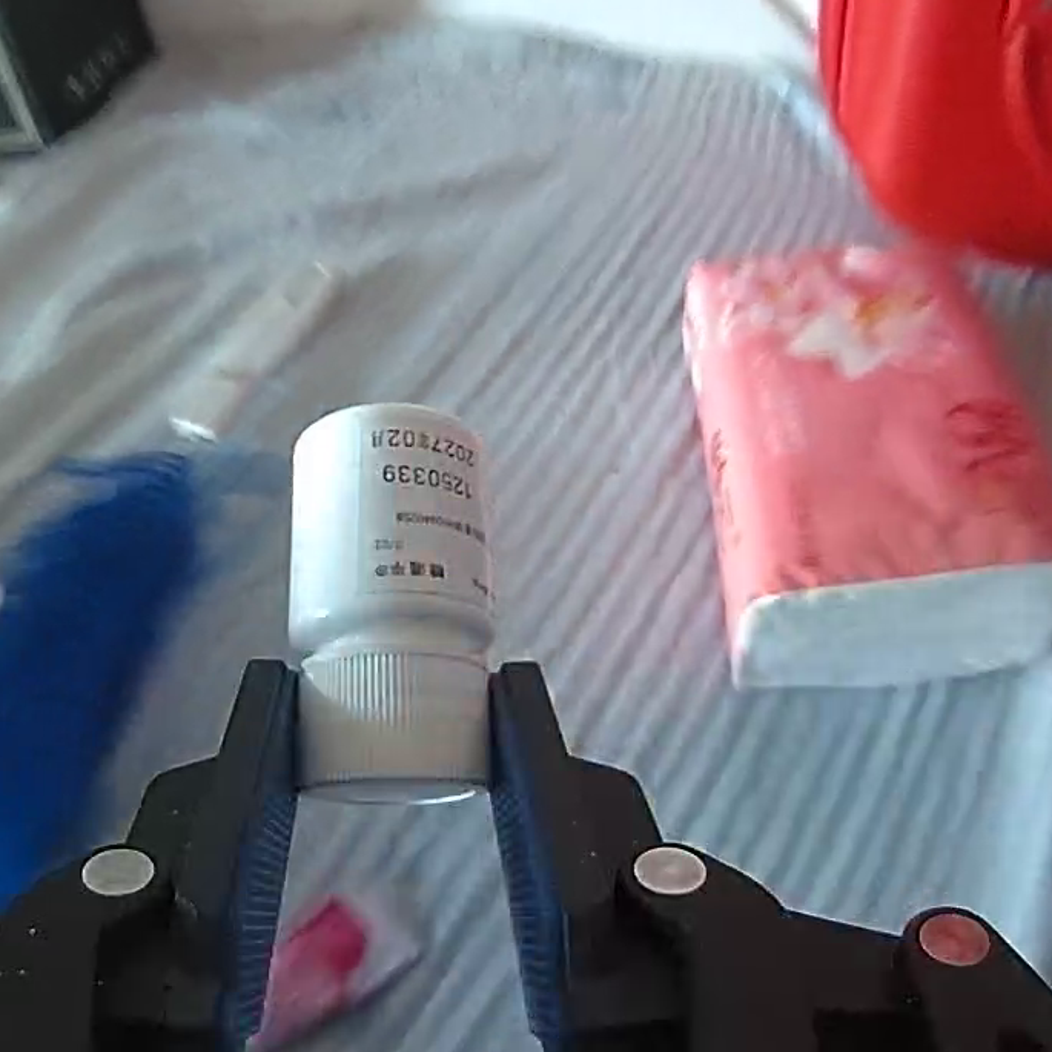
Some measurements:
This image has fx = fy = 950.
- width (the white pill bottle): 2.6 centimeters.
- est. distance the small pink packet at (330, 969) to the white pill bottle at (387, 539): 13.6 centimeters.
